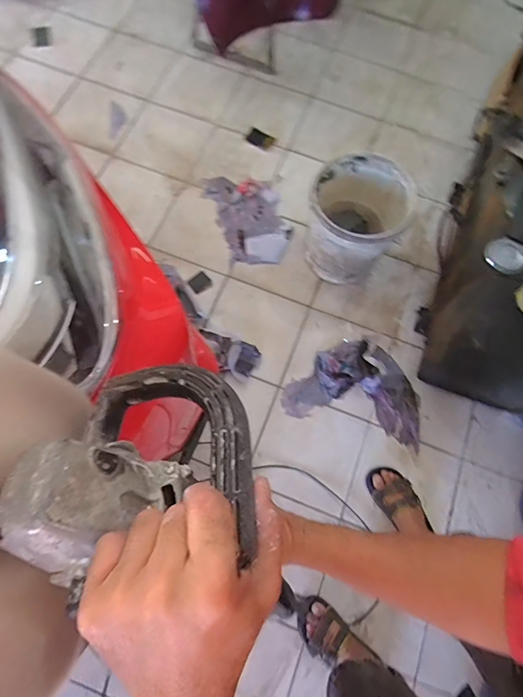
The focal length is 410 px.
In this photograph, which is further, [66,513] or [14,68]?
[14,68]

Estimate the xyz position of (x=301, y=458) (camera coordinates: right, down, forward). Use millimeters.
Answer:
(120, 325, 1222)

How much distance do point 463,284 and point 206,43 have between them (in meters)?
1.403

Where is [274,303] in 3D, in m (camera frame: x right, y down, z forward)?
(0.045, -0.151, 1.390)

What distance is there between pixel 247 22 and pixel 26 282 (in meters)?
1.415

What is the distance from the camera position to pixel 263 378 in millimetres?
1304

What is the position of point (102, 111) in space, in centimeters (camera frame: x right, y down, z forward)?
(-64.8, -96.6, 168.3)

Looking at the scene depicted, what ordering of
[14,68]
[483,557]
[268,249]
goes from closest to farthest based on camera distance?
[483,557] → [268,249] → [14,68]

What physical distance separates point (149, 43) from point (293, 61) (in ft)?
2.037

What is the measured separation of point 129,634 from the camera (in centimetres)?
21.3

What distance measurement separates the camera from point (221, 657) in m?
0.220

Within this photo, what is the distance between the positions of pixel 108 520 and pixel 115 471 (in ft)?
0.107

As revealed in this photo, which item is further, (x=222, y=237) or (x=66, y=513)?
(x=222, y=237)

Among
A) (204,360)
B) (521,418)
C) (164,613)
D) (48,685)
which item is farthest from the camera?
(521,418)

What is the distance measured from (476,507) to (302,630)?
0.597 meters

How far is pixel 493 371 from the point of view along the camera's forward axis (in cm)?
110.6

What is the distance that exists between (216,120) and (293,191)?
18.64 inches

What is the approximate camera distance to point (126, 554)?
239 mm

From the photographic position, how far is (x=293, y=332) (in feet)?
4.446

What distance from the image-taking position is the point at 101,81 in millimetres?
1686

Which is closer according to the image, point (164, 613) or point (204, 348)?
point (164, 613)

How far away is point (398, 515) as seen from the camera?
3.798ft

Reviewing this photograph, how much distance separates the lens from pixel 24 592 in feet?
0.924
